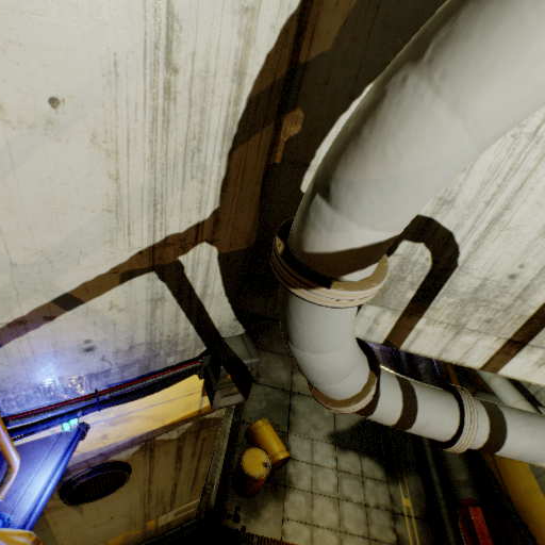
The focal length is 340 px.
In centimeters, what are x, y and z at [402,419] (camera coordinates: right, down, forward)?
(119, 137, 317)

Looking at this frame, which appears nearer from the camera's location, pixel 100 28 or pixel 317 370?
pixel 100 28

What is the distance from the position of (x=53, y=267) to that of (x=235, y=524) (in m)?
8.47

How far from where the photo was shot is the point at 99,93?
69.6 inches

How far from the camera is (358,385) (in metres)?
2.70

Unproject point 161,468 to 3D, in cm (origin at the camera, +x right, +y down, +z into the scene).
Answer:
(-165, 291, 488)

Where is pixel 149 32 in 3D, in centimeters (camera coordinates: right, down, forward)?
(-63, -121, 172)

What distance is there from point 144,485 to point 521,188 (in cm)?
585

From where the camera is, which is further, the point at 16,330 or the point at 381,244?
the point at 16,330

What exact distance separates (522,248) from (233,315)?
2.53m

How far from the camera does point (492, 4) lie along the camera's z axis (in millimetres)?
1078

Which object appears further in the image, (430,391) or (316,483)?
(316,483)

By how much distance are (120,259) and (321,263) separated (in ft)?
5.07

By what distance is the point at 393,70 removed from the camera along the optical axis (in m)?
1.30

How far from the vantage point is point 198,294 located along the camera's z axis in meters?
3.03

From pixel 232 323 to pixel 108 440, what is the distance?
2.04m

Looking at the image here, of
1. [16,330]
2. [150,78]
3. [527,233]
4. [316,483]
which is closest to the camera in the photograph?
[150,78]

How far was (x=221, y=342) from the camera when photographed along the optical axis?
3577mm

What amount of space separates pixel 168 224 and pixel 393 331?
236 cm

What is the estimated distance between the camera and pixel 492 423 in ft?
10.9

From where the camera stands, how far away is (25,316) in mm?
2326

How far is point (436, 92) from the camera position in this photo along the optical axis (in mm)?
1181

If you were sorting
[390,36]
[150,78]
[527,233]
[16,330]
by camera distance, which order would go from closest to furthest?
1. [150,78]
2. [390,36]
3. [16,330]
4. [527,233]
